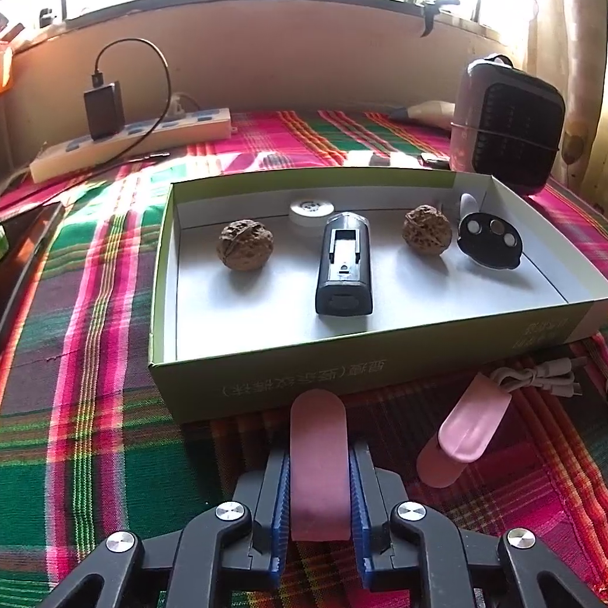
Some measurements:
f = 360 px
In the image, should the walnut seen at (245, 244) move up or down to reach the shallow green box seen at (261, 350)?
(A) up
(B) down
(B) down
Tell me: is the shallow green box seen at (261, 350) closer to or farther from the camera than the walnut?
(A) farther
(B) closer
(B) closer
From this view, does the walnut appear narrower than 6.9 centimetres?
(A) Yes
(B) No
(A) Yes
